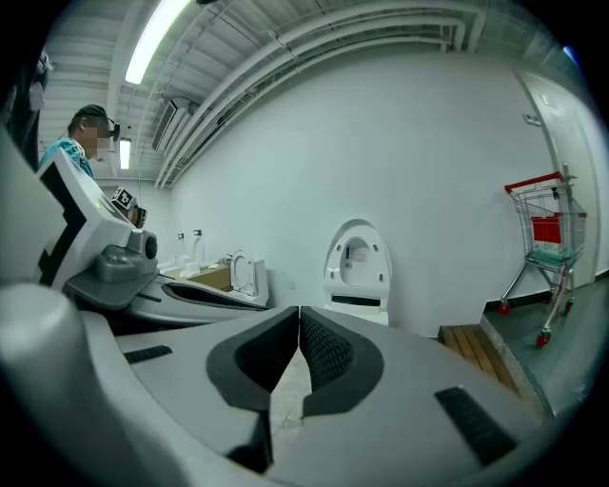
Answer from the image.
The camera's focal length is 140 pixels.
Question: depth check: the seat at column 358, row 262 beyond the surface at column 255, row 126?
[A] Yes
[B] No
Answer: [B]

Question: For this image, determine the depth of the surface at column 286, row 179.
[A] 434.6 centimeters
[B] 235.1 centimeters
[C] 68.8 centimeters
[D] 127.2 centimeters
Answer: [D]

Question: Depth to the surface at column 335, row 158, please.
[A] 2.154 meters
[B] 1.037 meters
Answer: [B]

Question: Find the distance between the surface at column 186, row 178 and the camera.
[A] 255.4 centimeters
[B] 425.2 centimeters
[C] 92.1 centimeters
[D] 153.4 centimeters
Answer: [A]

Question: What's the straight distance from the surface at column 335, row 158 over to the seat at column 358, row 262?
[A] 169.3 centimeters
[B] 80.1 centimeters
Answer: [B]

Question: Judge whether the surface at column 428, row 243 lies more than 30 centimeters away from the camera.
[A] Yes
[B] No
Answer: [A]

